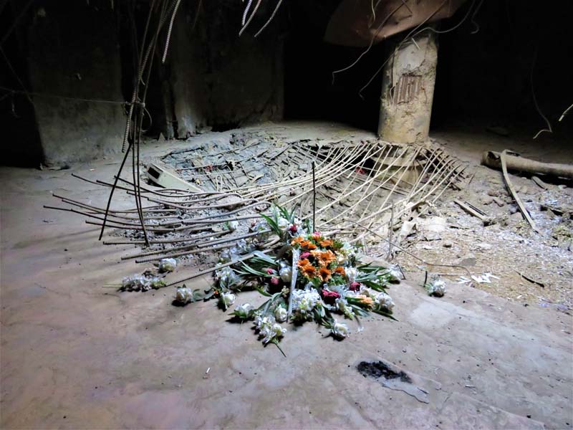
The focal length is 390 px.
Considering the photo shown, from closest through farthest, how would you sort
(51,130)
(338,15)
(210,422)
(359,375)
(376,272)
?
(210,422) < (359,375) < (376,272) < (51,130) < (338,15)

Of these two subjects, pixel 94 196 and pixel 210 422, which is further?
pixel 94 196

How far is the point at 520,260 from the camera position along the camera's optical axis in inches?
102

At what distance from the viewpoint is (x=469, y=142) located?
4617 mm

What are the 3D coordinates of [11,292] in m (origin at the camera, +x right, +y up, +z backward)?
(-1.07, -0.30, -1.51)

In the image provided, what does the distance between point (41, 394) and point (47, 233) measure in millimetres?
1309

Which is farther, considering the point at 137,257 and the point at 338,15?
the point at 338,15

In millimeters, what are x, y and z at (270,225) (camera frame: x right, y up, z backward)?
(-78, -50, -1887)

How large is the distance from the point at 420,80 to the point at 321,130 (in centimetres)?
129

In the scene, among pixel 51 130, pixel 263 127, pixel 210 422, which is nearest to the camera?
pixel 210 422

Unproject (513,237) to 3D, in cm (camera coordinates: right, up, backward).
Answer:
(171, -17, -291)

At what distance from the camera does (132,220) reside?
2.18 meters

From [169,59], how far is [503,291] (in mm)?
3874

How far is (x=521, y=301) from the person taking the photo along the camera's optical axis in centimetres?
211

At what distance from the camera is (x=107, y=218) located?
7.56ft

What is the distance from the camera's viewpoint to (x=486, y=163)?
398 cm

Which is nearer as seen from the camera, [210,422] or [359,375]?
[210,422]

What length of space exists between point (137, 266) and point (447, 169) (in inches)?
127

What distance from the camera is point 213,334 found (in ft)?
4.36

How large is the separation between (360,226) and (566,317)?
51.5 inches

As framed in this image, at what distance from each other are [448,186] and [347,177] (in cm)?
96

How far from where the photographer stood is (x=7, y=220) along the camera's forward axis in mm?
2283

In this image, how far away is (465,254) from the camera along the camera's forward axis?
270cm
